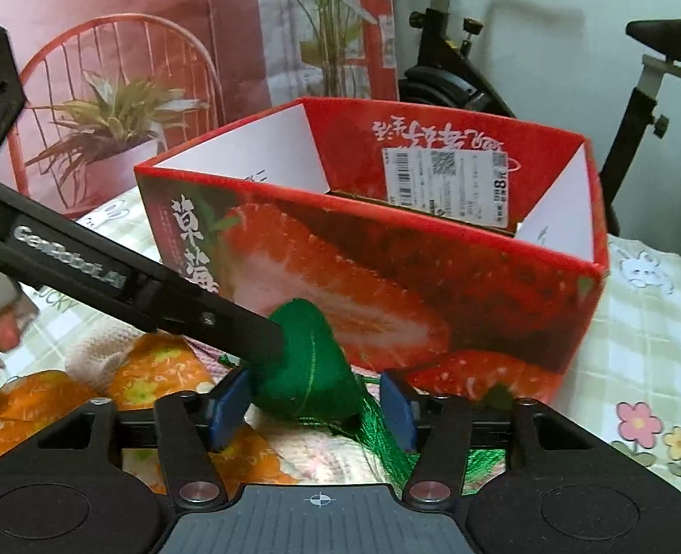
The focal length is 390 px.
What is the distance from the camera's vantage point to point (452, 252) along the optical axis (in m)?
0.16

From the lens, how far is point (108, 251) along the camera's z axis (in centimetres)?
9.1

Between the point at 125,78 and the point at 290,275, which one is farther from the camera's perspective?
the point at 125,78

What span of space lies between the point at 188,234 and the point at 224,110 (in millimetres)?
548

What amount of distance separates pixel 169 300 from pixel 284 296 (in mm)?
129

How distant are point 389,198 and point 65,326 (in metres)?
0.36

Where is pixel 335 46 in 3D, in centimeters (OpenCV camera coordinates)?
(-0.5, -53.4, 79.5)

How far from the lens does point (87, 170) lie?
0.56 metres

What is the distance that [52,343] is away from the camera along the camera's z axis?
11.48 inches

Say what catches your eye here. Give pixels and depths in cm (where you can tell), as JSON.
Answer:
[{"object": "checked cloth", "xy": [659, 338]}, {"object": "exercise bike", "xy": [437, 49], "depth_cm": 92.7}, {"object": "pink printed sheet", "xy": [151, 23], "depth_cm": 51.6}, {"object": "wall", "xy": [570, 76], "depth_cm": 90.2}]

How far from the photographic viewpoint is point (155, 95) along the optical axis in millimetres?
589

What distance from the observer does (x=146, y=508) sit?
0.05 metres

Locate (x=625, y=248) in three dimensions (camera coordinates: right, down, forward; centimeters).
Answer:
(33.5, -3.5, 36.9)

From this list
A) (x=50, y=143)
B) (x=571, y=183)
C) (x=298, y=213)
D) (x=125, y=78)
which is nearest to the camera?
(x=298, y=213)

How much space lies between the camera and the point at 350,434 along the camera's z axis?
17.7 cm

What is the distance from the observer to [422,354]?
200mm

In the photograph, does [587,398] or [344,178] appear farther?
[344,178]

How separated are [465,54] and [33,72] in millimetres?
986
